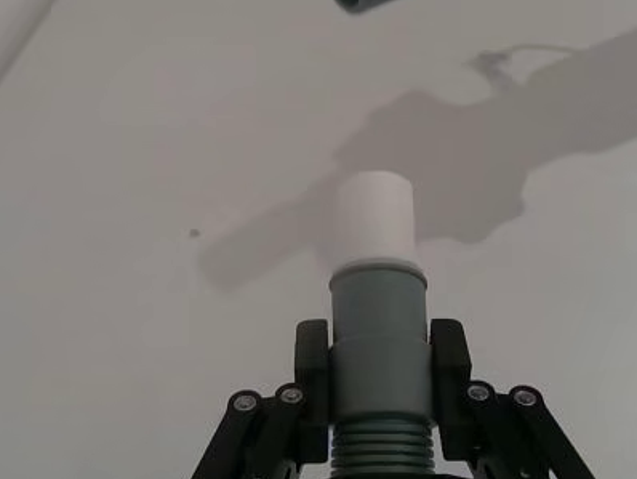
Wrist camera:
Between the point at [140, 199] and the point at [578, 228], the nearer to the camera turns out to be the point at [578, 228].
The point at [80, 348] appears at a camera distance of 26 cm.
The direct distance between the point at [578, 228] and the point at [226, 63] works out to 20 cm.
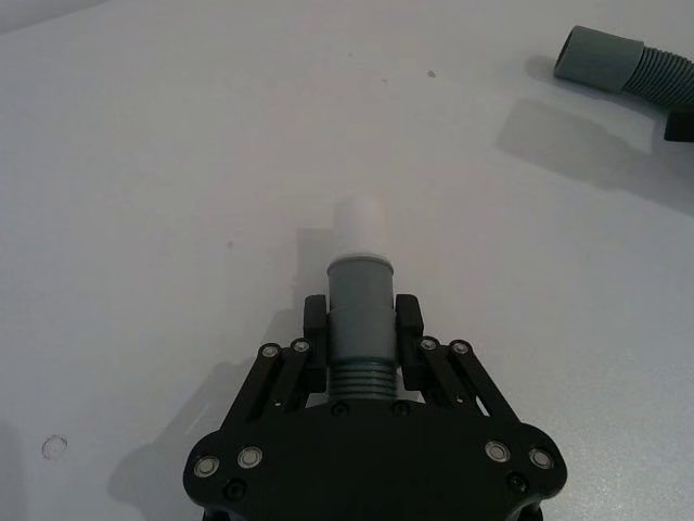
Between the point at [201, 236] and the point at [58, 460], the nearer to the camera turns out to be the point at [58, 460].
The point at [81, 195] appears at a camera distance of 21 cm.
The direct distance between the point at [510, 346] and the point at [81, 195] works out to 21 cm.
